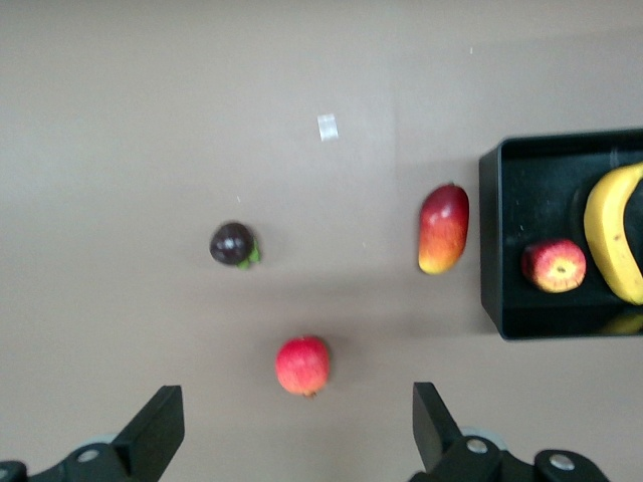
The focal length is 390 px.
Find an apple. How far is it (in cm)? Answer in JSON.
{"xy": [553, 267], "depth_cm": 49.2}
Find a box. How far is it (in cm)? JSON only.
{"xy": [490, 241], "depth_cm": 49.4}
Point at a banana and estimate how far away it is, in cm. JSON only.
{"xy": [613, 232], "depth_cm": 50.2}
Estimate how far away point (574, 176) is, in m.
0.531
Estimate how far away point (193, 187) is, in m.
0.568
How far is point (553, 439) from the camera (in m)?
0.581
